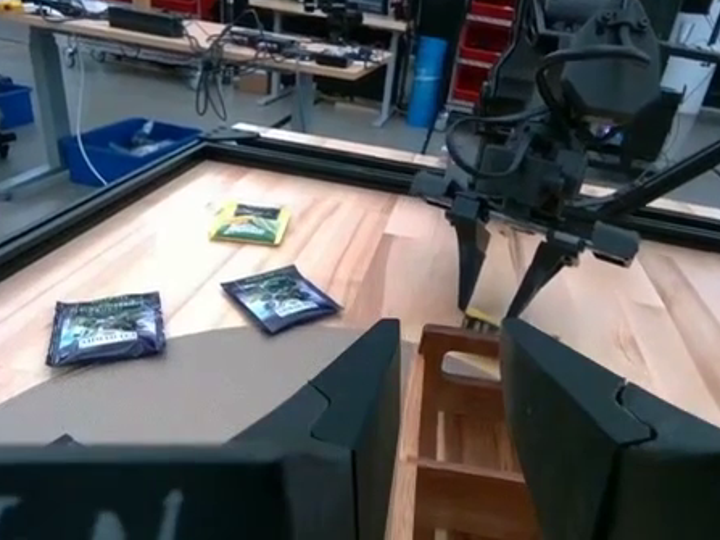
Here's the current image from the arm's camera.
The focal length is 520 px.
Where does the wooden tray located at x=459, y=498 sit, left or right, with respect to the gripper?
right

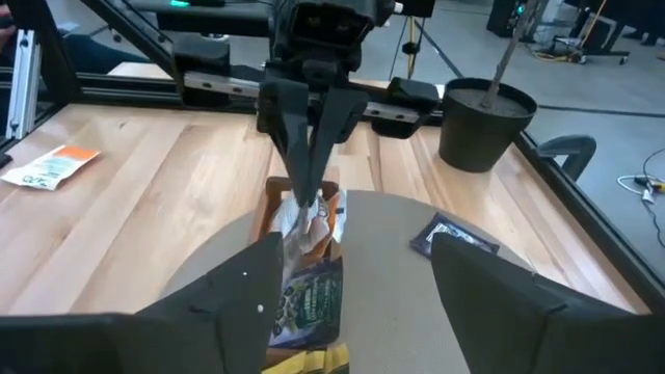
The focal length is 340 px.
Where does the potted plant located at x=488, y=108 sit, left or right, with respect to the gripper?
right

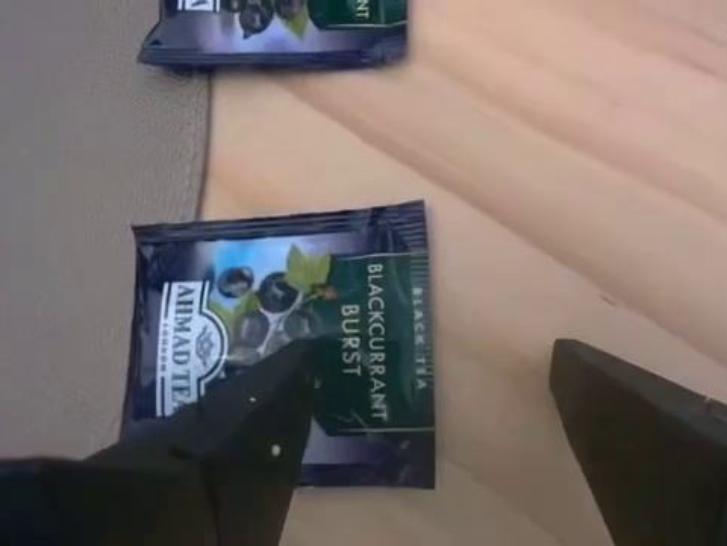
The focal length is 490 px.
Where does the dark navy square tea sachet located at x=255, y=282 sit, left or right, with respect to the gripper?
left

